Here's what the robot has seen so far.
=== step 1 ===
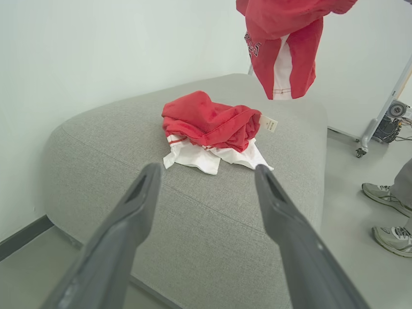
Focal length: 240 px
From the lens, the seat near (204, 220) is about 35.3 cm away.
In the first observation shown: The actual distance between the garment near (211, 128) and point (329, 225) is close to 75.2 cm.
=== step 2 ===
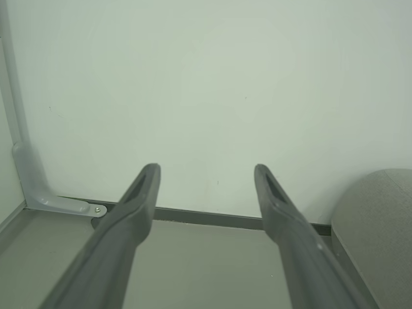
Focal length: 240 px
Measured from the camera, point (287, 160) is 64.8 cm away.
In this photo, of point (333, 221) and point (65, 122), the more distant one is point (333, 221).
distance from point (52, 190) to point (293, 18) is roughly 75.1 cm
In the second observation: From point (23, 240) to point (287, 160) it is 72.6 cm.
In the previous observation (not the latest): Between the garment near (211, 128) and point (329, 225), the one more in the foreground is the garment near (211, 128).
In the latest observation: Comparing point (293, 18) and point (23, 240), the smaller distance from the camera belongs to point (293, 18).
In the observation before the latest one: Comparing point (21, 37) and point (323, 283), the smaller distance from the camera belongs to point (323, 283).
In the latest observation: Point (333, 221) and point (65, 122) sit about 77.8 cm from each other.
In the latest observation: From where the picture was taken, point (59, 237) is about 61.0 cm away.
